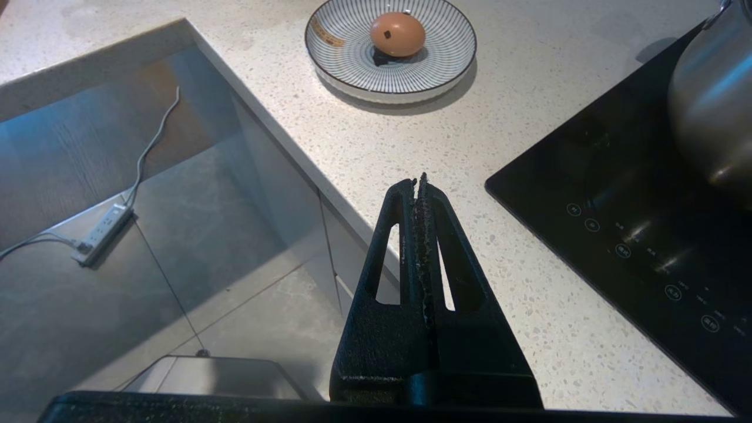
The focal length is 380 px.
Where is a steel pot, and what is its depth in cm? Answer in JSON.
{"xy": [717, 99], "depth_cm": 32.1}
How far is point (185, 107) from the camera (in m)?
1.494
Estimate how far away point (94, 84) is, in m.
0.436
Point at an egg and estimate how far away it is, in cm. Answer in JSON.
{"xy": [397, 34], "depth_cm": 37.8}
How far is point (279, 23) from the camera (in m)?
0.449
